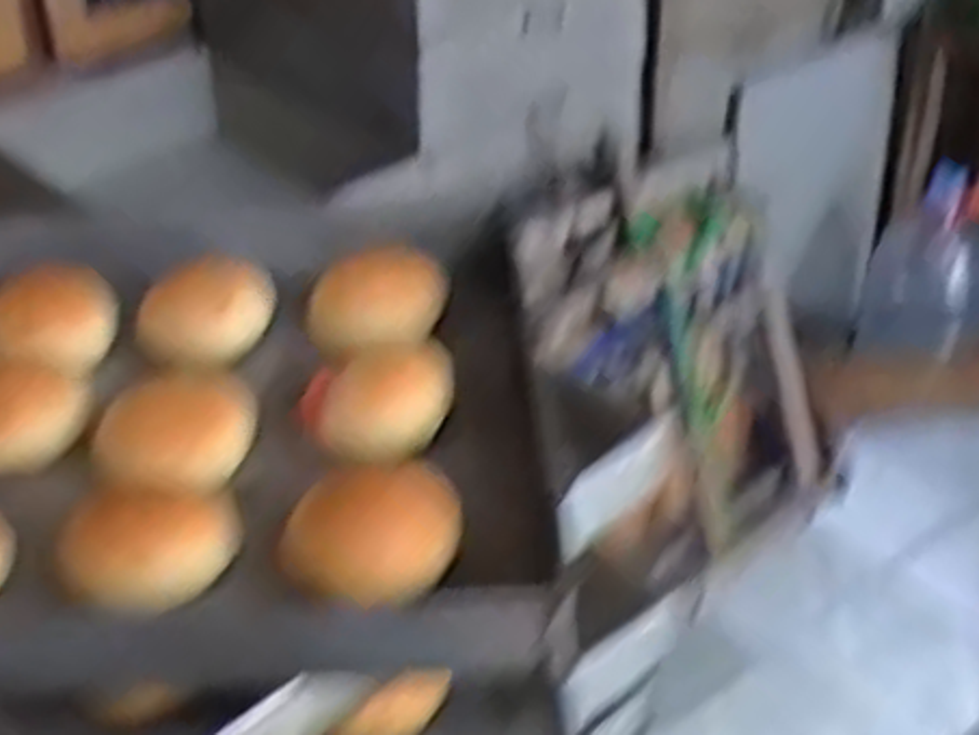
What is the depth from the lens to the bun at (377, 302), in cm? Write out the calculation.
Edges: (307, 302), (446, 302)
Real size across the view ≈ 9.7 cm
Size in pixels = 446 - 307 = 139 px
Focal length ≈ 1330 px
Depth = focal length * real size / size in pixels = 1330 * 9.7 / 139 = 92.8 cm
